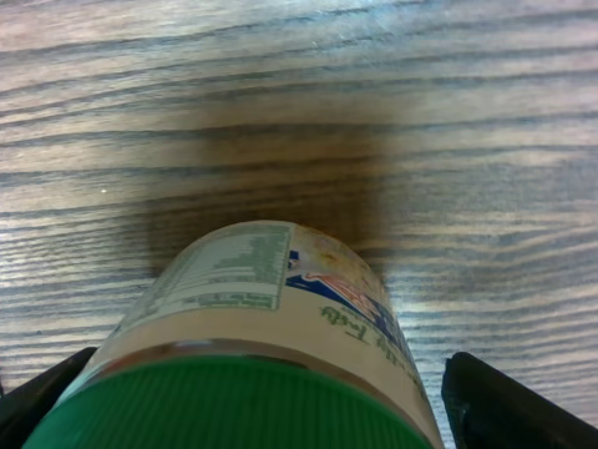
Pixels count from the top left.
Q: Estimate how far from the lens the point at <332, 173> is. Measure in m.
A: About 0.105 m
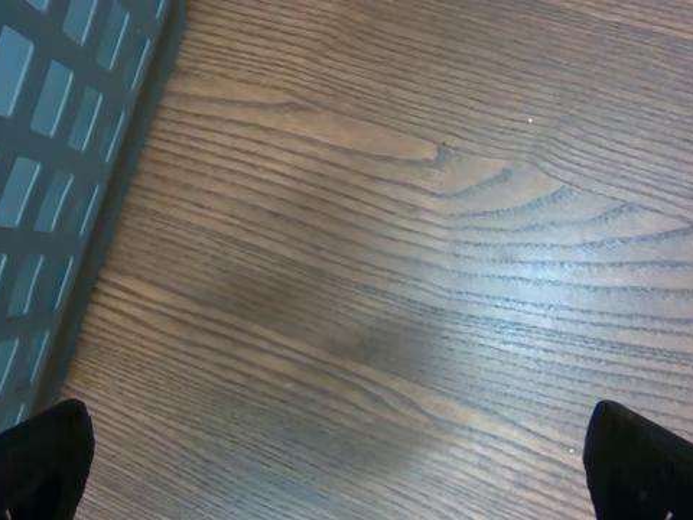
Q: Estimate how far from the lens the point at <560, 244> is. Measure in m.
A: About 0.245 m
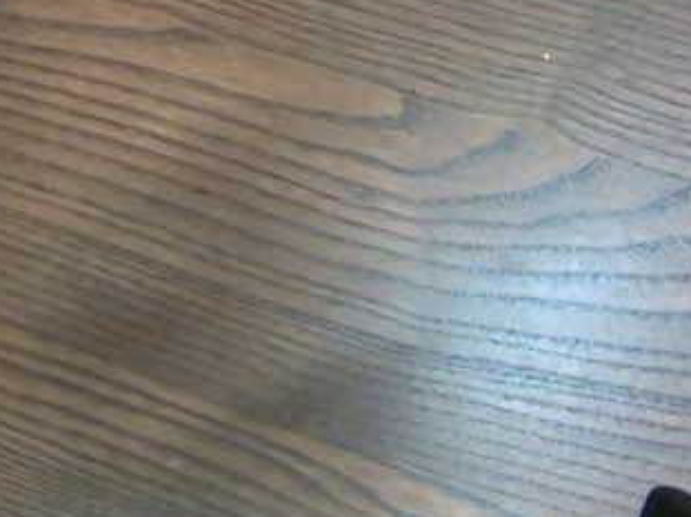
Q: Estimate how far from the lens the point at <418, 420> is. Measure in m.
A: About 0.247 m
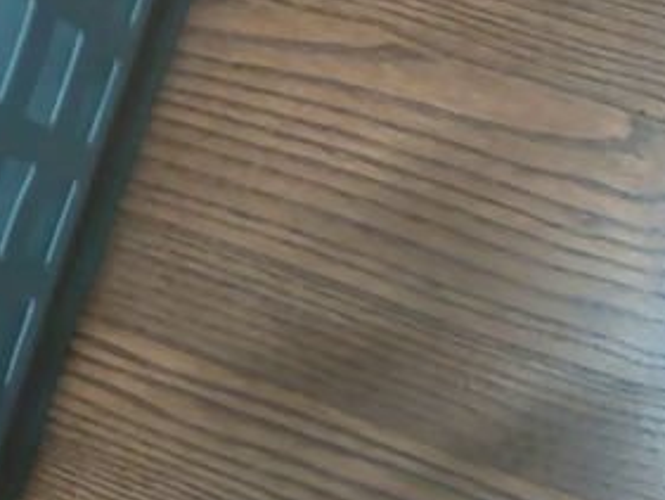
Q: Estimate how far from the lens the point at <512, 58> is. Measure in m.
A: About 0.254 m
